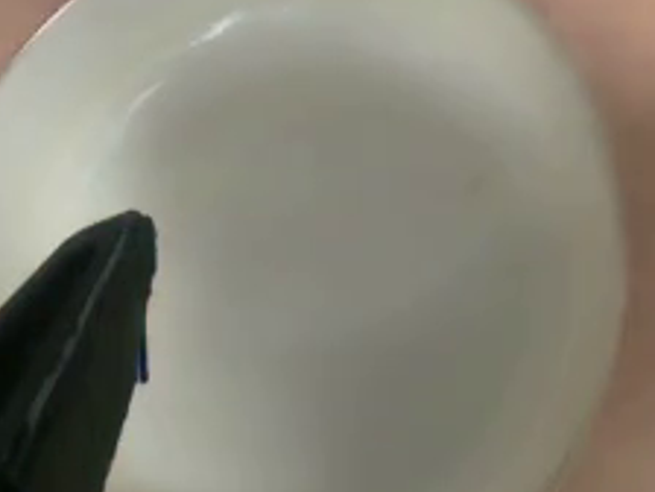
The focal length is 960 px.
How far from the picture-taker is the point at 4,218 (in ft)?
0.716

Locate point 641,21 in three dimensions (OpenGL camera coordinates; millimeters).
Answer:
(61, 43, -181)

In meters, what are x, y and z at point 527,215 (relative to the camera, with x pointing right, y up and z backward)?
(0.038, 0.006, -0.178)

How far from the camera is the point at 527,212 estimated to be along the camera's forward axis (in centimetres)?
17.8

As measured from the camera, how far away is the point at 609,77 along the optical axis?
0.182m

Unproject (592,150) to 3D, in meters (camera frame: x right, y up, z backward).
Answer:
(0.050, 0.018, -0.176)

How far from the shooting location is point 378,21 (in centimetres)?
19.6

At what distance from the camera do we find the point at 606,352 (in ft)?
0.545

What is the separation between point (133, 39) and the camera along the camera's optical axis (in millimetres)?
216

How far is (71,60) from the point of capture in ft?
0.714

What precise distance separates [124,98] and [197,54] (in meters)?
0.019

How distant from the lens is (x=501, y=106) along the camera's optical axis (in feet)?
0.605

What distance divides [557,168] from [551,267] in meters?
0.019

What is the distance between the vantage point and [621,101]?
18.1 centimetres
